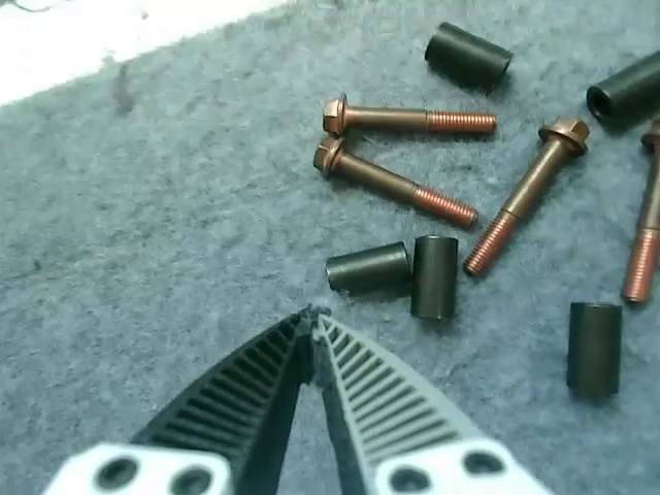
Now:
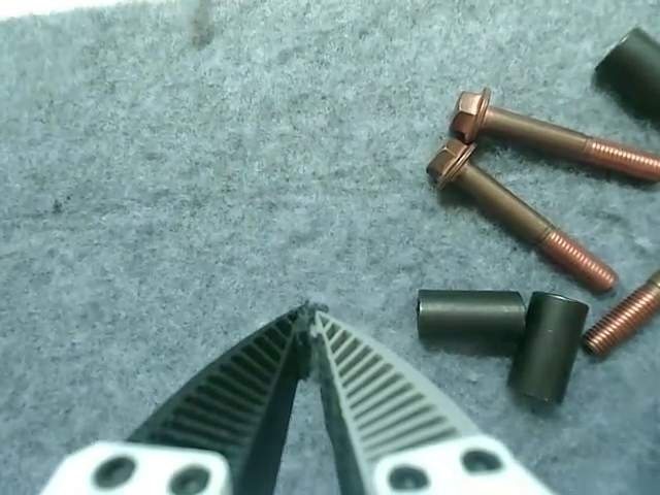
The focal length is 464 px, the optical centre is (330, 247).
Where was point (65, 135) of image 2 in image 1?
[33, 206]
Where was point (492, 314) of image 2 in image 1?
[381, 261]
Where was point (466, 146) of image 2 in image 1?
[337, 141]
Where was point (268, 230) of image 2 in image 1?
[205, 242]
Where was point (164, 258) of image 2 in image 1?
[129, 284]
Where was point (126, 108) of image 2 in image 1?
[76, 175]
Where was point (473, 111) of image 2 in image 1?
[334, 114]
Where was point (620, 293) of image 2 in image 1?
[485, 224]
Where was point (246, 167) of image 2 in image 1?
[179, 197]
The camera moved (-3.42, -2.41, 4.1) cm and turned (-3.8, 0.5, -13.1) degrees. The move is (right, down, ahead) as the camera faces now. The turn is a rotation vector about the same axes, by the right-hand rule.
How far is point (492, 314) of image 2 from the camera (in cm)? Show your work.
In image 1: (381, 261)
Lens distortion: small
Without the rotation = (381, 261) rotated by (3.8, -0.5, 13.1) degrees = (376, 241)
Parallax in x = 376 - 492 = -116 px
Pixels from centre = 376 - 330 = 46 px
Depth = (focal length · move right - pixels from centre · move ahead) / parallax = (464 · (-3.42) - 46 · 4.1) / (-116) = (-1586.88 - 188.6) / (-116) = -1775.48 / (-116) = 15.3 cm
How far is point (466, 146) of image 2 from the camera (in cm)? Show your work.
In image 1: (337, 141)
Lens distortion: small
Without the rotation = (337, 141) rotated by (3.8, -0.5, 13.1) degrees = (361, 112)
Parallax in x = 361 - 466 = -105 px
Pixels from centre = 361 - 330 = 31 px
Depth = (focal length · move right - pixels from centre · move ahead) / parallax = (464 · (-3.42) - 31 · 4.1) / (-105) = (-1586.88 - 127.1) / (-105) = -1713.98 / (-105) = 16.3 cm
